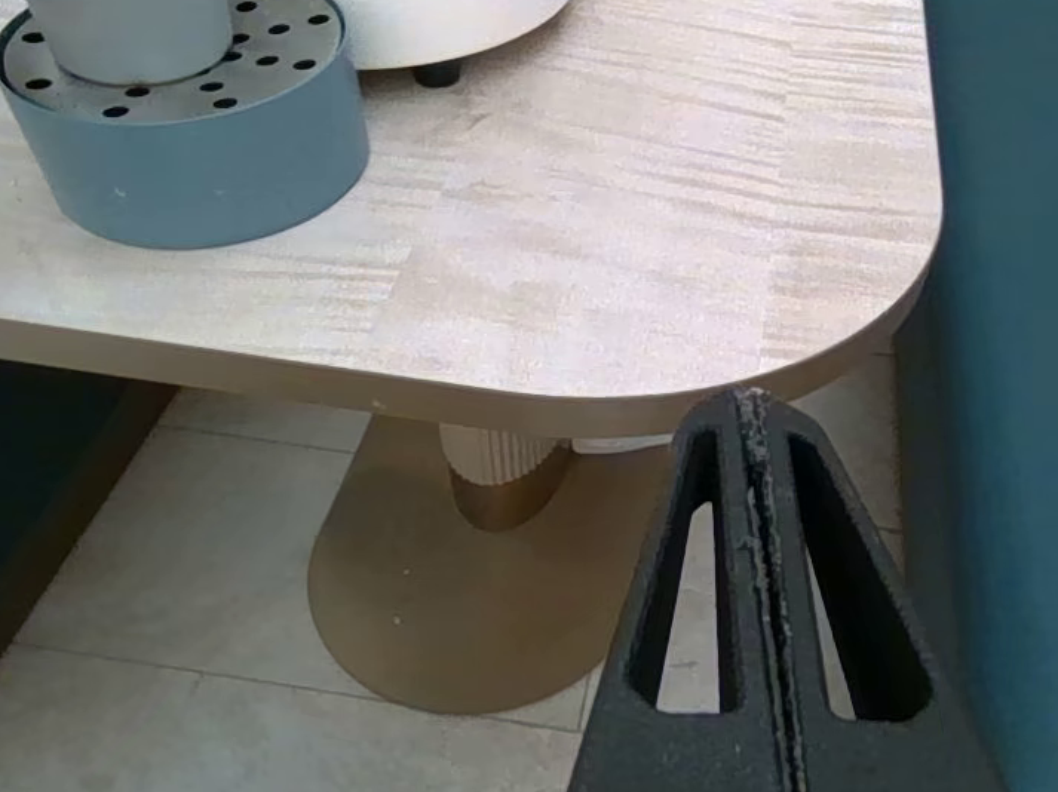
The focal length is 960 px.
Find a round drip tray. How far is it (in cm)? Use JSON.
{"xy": [195, 162], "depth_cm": 34.8}
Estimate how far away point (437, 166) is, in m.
0.43
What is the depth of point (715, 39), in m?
0.53
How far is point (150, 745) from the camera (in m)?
0.90
